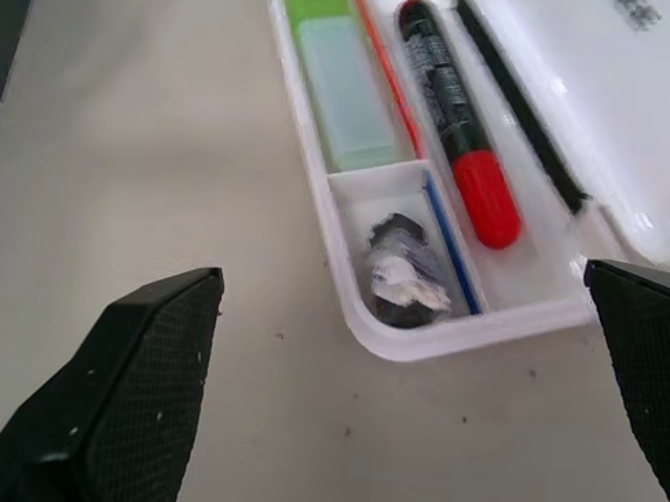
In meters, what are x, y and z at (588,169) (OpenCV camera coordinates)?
(0.089, -0.028, 0.184)

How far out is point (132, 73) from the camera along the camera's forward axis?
0.785 feet

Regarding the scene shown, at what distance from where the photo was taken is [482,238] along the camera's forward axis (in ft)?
0.58

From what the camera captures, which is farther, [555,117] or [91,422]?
[555,117]

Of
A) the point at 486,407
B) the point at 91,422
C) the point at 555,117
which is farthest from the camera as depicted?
the point at 555,117

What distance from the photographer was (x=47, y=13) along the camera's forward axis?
0.27m

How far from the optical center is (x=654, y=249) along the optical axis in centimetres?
15.9

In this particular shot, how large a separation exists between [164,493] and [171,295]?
27mm

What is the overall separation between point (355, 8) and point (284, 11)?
3.3 cm

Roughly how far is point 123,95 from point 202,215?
0.256ft

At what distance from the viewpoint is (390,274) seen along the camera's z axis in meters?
0.15

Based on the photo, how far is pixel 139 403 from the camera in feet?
0.22

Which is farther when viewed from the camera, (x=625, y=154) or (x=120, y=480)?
(x=625, y=154)

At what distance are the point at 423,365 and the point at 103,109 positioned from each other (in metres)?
0.17

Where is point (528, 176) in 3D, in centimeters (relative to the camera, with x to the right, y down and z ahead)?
(7.2, -2.7, 19.6)

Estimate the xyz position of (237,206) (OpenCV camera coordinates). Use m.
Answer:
(-0.035, -0.016, 0.196)

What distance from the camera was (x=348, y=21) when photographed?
23.0 centimetres

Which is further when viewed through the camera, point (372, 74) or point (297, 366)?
point (372, 74)

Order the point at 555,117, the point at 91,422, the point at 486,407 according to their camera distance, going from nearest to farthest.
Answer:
the point at 91,422, the point at 486,407, the point at 555,117

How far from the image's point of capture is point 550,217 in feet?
0.61

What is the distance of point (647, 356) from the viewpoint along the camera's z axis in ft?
0.26

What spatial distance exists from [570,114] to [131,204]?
0.16m

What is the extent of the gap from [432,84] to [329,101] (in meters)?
0.04
